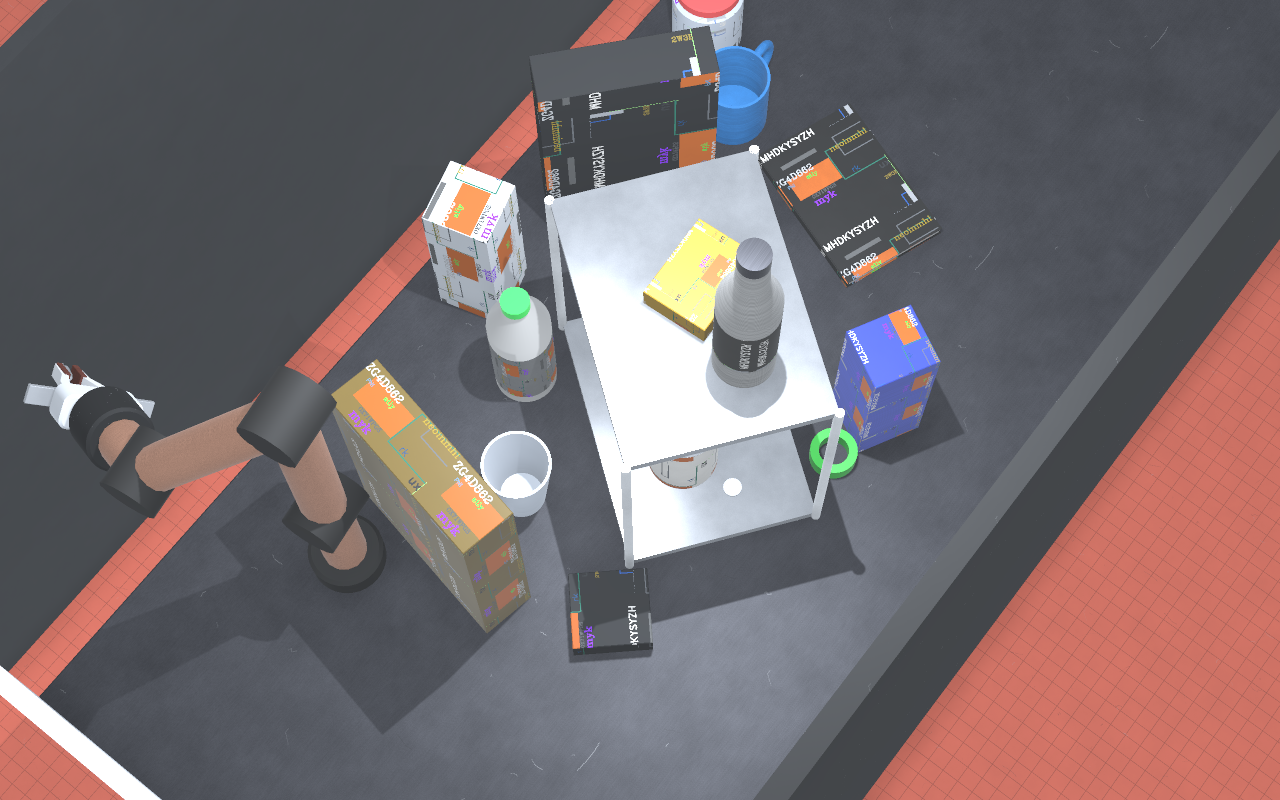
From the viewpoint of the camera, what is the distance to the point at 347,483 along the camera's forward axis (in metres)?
2.05

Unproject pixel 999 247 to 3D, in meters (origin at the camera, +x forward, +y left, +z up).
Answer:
(2.344, -0.396, 0.168)

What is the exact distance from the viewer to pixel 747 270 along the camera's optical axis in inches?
68.64

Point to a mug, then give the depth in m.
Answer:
[743, 92], 2.409 m

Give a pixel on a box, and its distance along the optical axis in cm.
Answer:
(474, 238), 212.1 cm

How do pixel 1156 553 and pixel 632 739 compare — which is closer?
pixel 632 739

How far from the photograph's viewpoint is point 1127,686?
2.99m

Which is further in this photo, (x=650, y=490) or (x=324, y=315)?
(x=324, y=315)

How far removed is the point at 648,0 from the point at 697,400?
1572 millimetres

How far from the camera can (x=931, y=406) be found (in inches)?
89.75

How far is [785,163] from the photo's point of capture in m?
2.37

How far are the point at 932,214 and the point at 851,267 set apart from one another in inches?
4.60

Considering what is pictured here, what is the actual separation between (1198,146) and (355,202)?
121.1 cm

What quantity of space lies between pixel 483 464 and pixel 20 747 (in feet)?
3.81

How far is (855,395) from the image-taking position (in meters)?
2.17

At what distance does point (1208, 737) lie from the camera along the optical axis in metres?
2.97

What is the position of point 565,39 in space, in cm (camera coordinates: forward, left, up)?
(331.7, 11.6, 56.2)

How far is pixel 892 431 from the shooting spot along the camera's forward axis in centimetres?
224.3

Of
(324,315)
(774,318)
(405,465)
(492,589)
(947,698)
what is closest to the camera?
(774,318)
